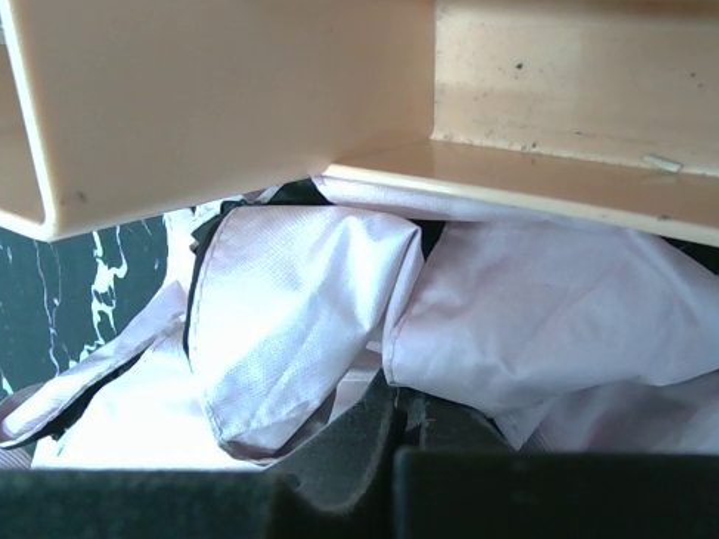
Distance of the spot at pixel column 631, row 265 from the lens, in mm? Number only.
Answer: 107
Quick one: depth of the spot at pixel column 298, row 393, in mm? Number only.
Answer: 130
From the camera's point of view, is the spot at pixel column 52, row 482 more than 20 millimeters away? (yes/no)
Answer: yes
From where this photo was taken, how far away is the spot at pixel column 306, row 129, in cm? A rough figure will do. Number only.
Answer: 10
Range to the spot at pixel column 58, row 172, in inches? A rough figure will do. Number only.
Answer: 3
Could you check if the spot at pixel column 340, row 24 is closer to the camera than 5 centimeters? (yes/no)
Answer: no
